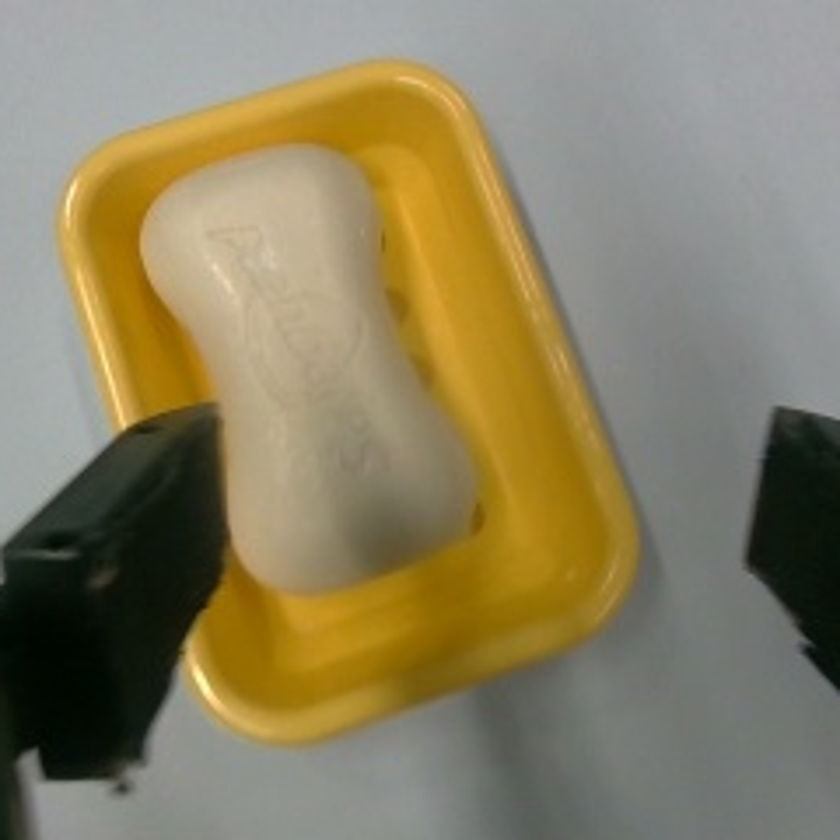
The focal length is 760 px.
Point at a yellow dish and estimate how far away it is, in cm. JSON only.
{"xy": [306, 666], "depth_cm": 15.7}
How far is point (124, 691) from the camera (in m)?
0.069
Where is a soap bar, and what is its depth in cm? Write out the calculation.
Pixel: (260, 236)
Endpoints: (226, 163), (377, 570)
Span in pixels = √((377 - 226)² + (570 - 163)²) = 434 px
Real span ≈ 8.7 cm
Depth = focal length · real span / span in pixels = 760 · 8.7 / 434 = 15.2 cm
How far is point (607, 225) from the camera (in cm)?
19.9
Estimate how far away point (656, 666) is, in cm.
18.3
